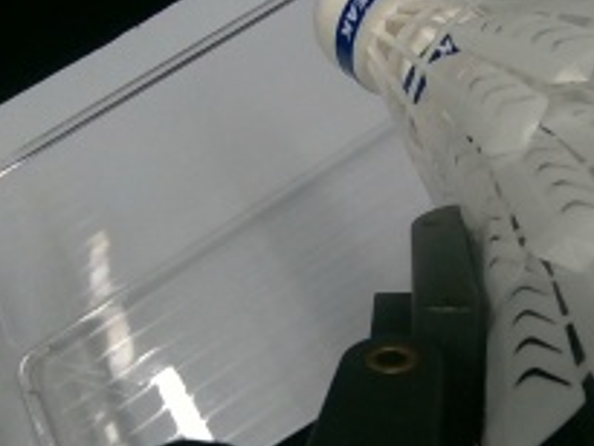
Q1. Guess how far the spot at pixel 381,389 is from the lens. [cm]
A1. It's 6.7 cm away.

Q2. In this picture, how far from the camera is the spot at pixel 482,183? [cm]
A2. Its depth is about 9.9 cm.

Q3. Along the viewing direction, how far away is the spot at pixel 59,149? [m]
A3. The camera is 0.297 m from the spot at pixel 59,149.

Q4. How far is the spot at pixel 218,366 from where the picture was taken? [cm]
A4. I'd say 22.5 cm.

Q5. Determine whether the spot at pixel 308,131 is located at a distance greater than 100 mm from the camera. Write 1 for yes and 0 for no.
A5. 1

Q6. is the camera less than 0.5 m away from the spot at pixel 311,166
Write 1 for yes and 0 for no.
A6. 1

